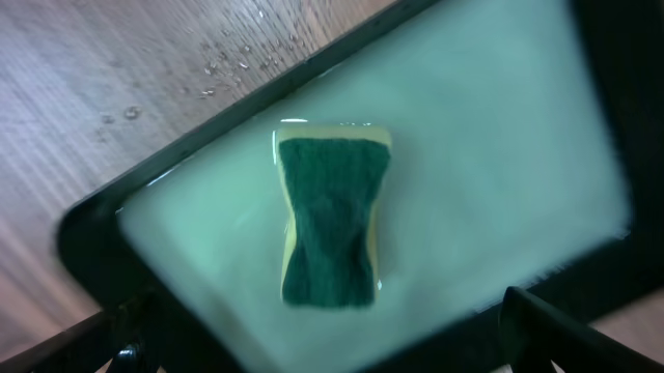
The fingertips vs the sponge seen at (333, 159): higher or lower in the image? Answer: Lower
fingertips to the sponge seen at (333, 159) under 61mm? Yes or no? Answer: No
